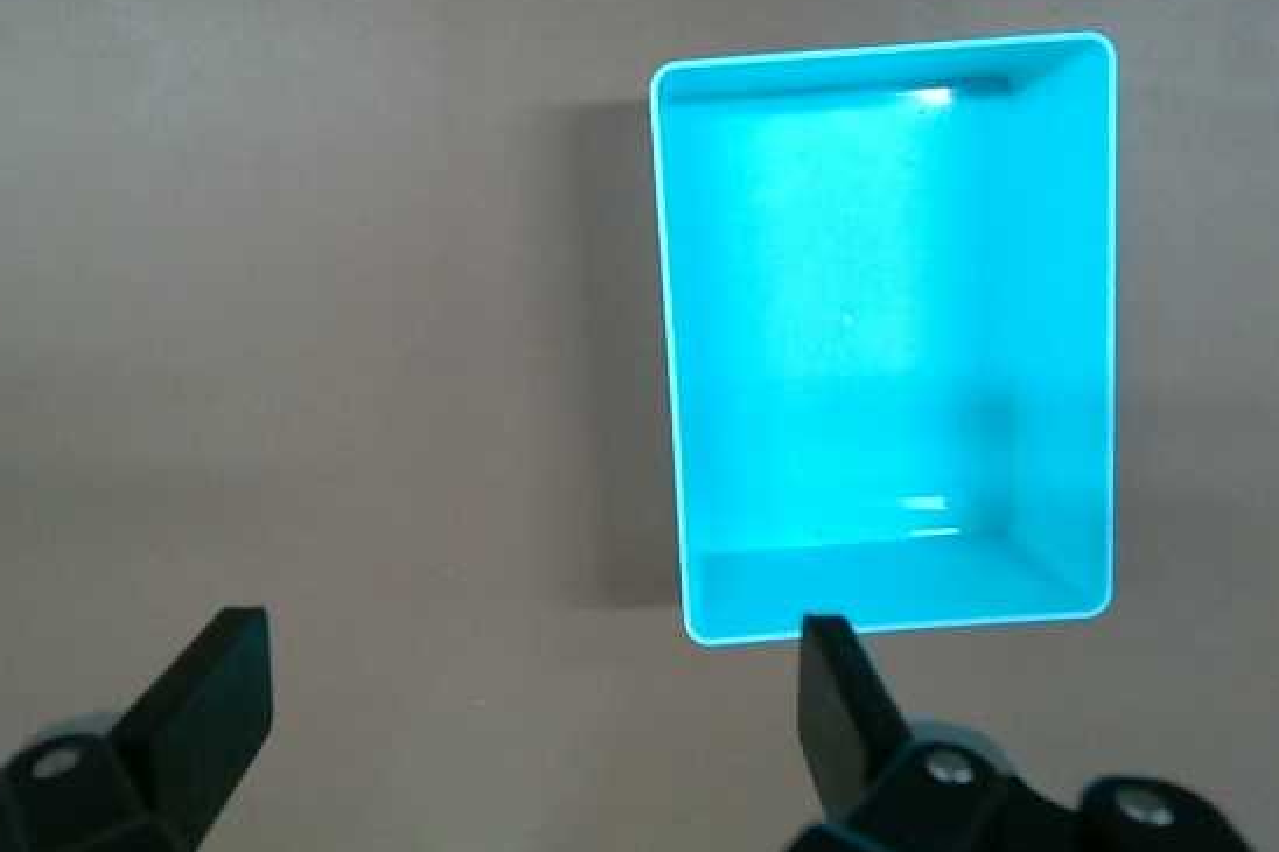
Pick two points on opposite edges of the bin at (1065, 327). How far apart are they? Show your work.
Actual size ≈ 25.5 cm
Edge pixels: (668, 354), (1115, 324)
Size in pixels = √((1115 - 668)² + (354 - 324)²) = 448 px
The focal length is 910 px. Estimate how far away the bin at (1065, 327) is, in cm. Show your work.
Distance from the camera = focal length · actual size / size in pixels = 910 · 25.5 / 448 = 51.8 cm
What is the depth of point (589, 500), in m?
0.600
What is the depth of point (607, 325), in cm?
58.5
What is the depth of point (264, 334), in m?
0.586
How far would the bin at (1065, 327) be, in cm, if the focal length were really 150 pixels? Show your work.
Distance from the camera = focal length · actual size / size in pixels = 150 · 25.5 / 448 = 8.5 cm
